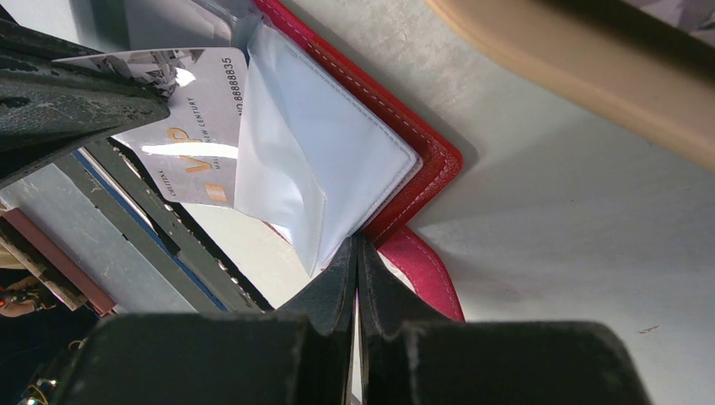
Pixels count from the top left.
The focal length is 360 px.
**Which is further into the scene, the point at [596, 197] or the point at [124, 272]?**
Of the point at [596, 197] and the point at [124, 272], the camera is farther from the point at [124, 272].

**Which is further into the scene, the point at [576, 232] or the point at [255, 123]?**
Of the point at [576, 232] and the point at [255, 123], the camera is farther from the point at [255, 123].

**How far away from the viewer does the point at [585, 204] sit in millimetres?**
Relative to the camera, the point at [585, 204] sits at a depth of 97 mm.

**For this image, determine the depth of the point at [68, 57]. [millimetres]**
The point at [68, 57] lies at roughly 102 mm from the camera.

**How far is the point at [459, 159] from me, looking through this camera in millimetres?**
The point at [459, 159] has a depth from the camera of 105 mm.

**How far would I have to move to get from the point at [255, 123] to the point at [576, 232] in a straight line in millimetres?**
A straight line from the point at [255, 123] to the point at [576, 232] would be 108 mm long.

